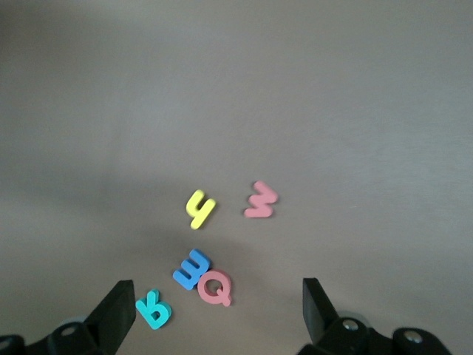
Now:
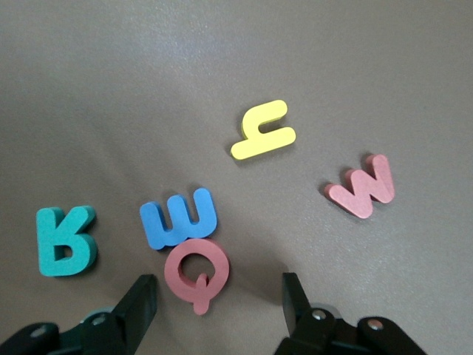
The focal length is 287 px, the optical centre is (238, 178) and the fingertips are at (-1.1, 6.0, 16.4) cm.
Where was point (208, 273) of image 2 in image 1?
[220, 285]
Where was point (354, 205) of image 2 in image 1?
[260, 213]
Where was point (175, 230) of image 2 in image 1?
[193, 276]
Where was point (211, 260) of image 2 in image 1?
[216, 279]
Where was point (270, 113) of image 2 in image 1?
[197, 198]
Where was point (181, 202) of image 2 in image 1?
[187, 262]
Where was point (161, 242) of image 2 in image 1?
[191, 285]
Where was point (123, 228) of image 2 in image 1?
[173, 289]
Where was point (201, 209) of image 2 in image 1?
[197, 260]
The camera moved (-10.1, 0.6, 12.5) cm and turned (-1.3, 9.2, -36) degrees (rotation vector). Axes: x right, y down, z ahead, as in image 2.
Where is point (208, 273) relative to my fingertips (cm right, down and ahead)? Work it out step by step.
Match in image 1: (220, 285)
Lens distortion: small
Without the rotation = (220, 285) rotated by (1.3, -9.2, 36) degrees = (116, 236)
Disparity in x = 116 − 208 = -92 px
Pixels from centre = 116 − 238 = -122 px
Depth = (focal length × move right − pixels from centre × move ahead) / disparity = (287 × (-10.1) − (-122) × 12.5) / (-92) = (-2898.7 − (-1525)) / (-92) = -1373.7 / (-92) = 14.9 cm
Right of the camera = (x − centre x) × depth / focal length = (208 − 238) × 14.9 / 287 = -1.6 cm
Down from the camera = (y − centre y) × depth / focal length = (273 − 178) × 14.9 / 287 = 4.9 cm
From the fingertips = (right, down, depth) − fingertips = (-1.6, 4.9, 14.9) − (-1.1, 6.0, 16.4) = (-0.5, -1.1, -1.5) cm
Would the fingertips close on that exact spot? maybe
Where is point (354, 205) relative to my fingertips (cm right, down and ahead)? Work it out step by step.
Match in image 1: (260, 213)
Lens distortion: small
Without the rotation = (260, 213) rotated by (1.3, -9.2, 36) degrees = (194, 199)
Disparity in x = 194 − 354 = -160 px
Pixels from centre = 194 − 238 = -44 px
Depth = (focal length × move right − pixels from centre × move ahead) / disparity = (287 × (-10.1) − (-44) × 12.5) / (-160) = (-2898.7 − (-550)) / (-160) = -2348.7 / (-160) = 14.7 cm
Right of the camera = (x − centre x) × depth / focal length = (354 − 238) × 14.7 / 287 = 5.9 cm
Down from the camera = (y − centre y) × depth / focal length = (205 − 178) × 14.7 / 287 = 1.4 cm
From the fingertips = (right, down, depth) − fingertips = (5.9, 1.4, 14.7) − (-1.1, 6.0, 16.4) = (7.0, -4.6, -1.7) cm
Would the fingertips close on that exact spot? no
